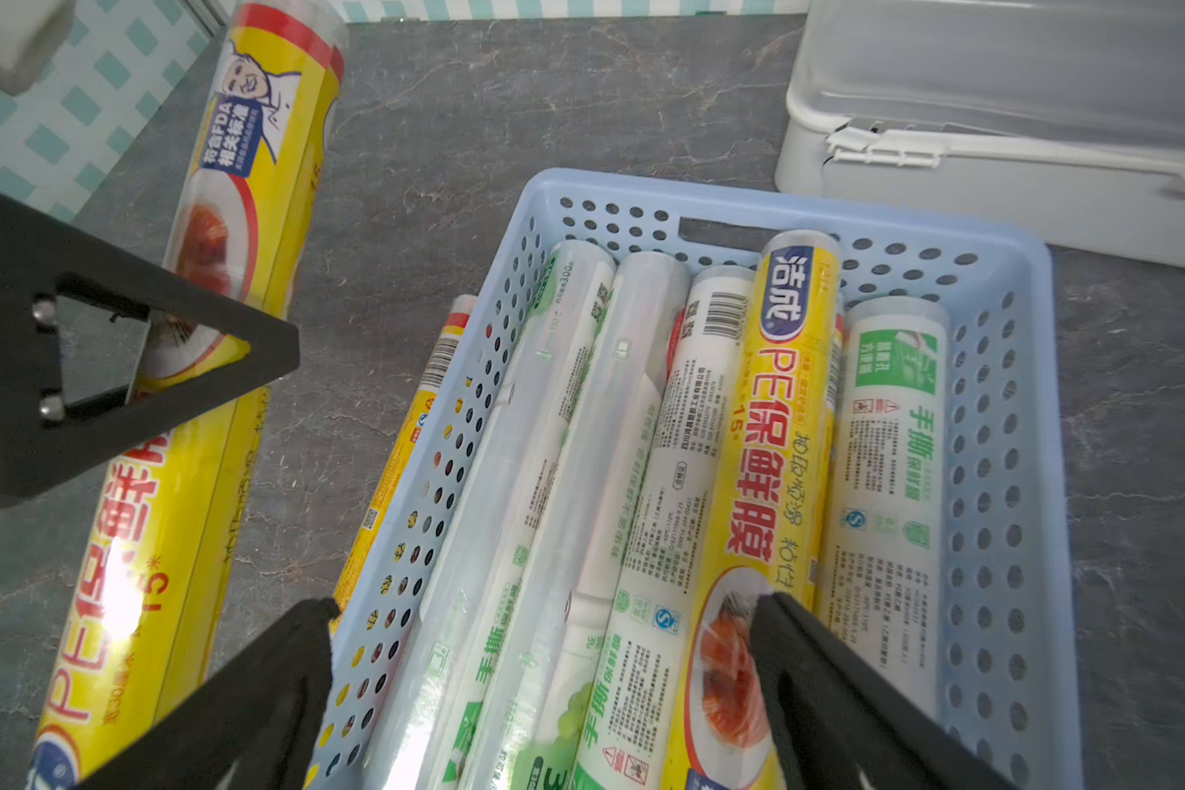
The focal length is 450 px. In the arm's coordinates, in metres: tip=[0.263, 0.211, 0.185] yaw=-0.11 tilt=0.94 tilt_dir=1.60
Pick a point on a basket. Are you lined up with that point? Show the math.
Basket: pixel (975, 266)
Spot straight below the gripper: (594, 628)
Gap right in the image ~ 0.198 m
Gap up in the image ~ 0.149 m
Image right, in the arm's axes = (cos(yaw), sin(yaw)) = (cos(-0.11), sin(-0.11)) = (0.994, -0.110)
Image up, in the arm's axes = (-sin(yaw), cos(yaw)) = (0.110, 0.994)
Move = gap right * image right + gap up * image up = 0.198 * (0.994, -0.110) + 0.149 * (0.110, 0.994) = (0.213, 0.126) m
New position = tip + move = (0.263, 0.211) + (0.213, 0.126) = (0.476, 0.337) m
Length of the move = sqrt(0.213**2 + 0.126**2) = 0.247 m
Lined up (within 0.02 m)? 0.247 >= 0.02, so no
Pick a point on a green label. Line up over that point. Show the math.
Green label: pixel (895, 363)
Spot straight below the gripper: (594, 628)
Gap right in the image ~ 0.160 m
Gap up in the image ~ 0.113 m
Image right, in the arm's axes = (cos(yaw), sin(yaw)) = (cos(-0.11), sin(-0.11)) = (0.994, -0.110)
Image up, in the arm's axes = (-sin(yaw), cos(yaw)) = (0.110, 0.994)
Move = gap right * image right + gap up * image up = 0.160 * (0.994, -0.110) + 0.113 * (0.110, 0.994) = (0.171, 0.095) m
New position = tip + move = (0.263, 0.211) + (0.171, 0.095) = (0.434, 0.306) m
Length of the move = sqrt(0.171**2 + 0.095**2) = 0.196 m
Already lined up (within 0.02 m)? 0.196 >= 0.02, so no
